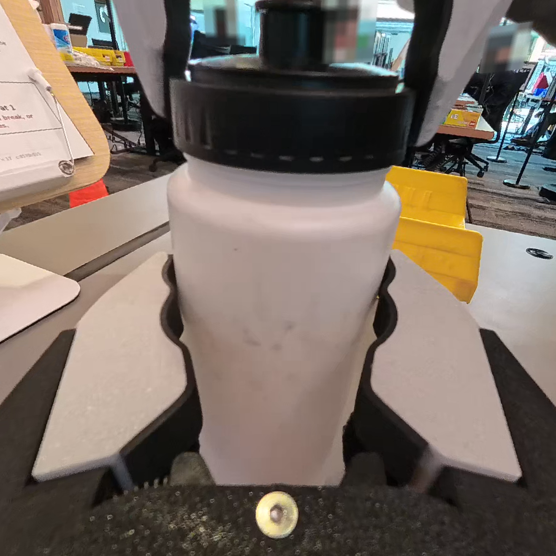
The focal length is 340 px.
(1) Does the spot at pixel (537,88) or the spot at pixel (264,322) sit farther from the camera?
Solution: The spot at pixel (537,88) is deeper.
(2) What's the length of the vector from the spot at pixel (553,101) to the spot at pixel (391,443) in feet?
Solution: Just about 17.0 feet.
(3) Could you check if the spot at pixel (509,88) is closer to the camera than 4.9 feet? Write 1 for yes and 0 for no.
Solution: 0
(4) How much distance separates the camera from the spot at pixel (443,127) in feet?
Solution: It's roughly 4.8 feet from the lens.
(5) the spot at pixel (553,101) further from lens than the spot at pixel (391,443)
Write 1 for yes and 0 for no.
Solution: 1
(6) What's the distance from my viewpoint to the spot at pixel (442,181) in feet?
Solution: The camera is 1.5 feet from the spot at pixel (442,181).
